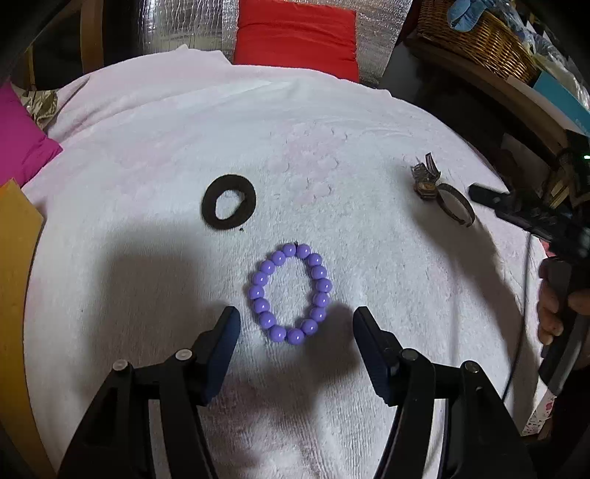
Q1. Guess how far the spot at (316,357) is from the lens. No need to be exact. Tell me briefly.
A1. Close to 12 centimeters.

Q2. How far does the camera sit from the spot at (382,299)? No need to be exact. Tell me briefly.
A2. It's roughly 14 centimeters from the lens.

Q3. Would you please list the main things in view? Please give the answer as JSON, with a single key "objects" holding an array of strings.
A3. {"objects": ["beaded bracelet", "black ring", "small dark item with a loop", "white cloth", "red cushion", "pink cushion", "woven basket", "black gripper fingers", "hand"]}

Q4. The spot at (446,335) or the spot near (148,147), farther from camera? Tell me briefly.
A4. The spot near (148,147) is the farther one.

Q5. Find which of the spot at (434,368) and the spot at (441,416) lies farther from the camera. Tell me briefly.
A5. the spot at (441,416)

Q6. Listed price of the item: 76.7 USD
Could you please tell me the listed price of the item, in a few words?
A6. 76.7 USD

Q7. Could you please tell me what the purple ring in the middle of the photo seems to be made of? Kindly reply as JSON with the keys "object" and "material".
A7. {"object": "purple ring", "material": "round beads"}

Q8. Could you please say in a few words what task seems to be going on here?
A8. Picking up or sorting small accessories

